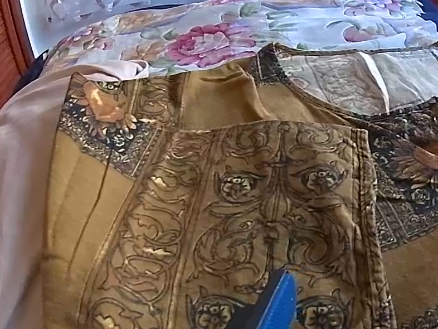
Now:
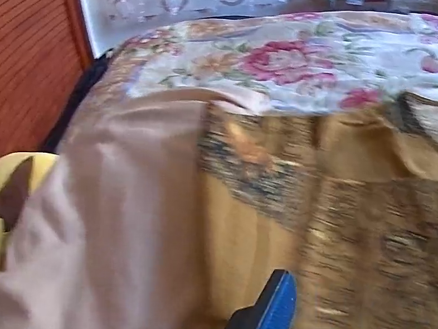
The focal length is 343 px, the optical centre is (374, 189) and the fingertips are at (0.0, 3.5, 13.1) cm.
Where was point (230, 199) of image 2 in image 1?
[80, 154]
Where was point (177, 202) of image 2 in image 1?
[40, 164]
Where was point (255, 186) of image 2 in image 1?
[106, 142]
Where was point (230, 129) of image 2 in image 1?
[89, 93]
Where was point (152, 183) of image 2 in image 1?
[27, 151]
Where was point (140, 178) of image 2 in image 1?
[19, 149]
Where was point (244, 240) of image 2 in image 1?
[87, 189]
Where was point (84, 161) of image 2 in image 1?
out of view
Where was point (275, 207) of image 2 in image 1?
[122, 159]
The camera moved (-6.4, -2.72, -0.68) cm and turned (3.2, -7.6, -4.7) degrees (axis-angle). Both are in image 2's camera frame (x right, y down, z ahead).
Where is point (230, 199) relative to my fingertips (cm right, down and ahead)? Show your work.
Same point in image 1: (80, 154)
Lens distortion: too large to triangulate
Depth ≈ 15.2 cm
Right of the camera ≈ -6.7 cm
Down from the camera ≈ 0.5 cm
Offset = (right, down, depth) − fingertips = (-6.7, 0.5, 15.2) − (0.0, 3.5, 13.1) = (-6.7, -3.0, 2.1) cm
Between the fingers? no
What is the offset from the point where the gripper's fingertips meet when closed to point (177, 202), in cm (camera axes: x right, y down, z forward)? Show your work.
Same point in image 1: (40, 164)
Lens distortion: too large to triangulate
Depth ≈ 14.7 cm
Right of the camera ≈ -9.5 cm
Down from the camera ≈ 0.6 cm
Offset = (right, down, depth) − fingertips = (-9.5, 0.6, 14.7) − (0.0, 3.5, 13.1) = (-9.5, -2.9, 1.6) cm
Between the fingers? no
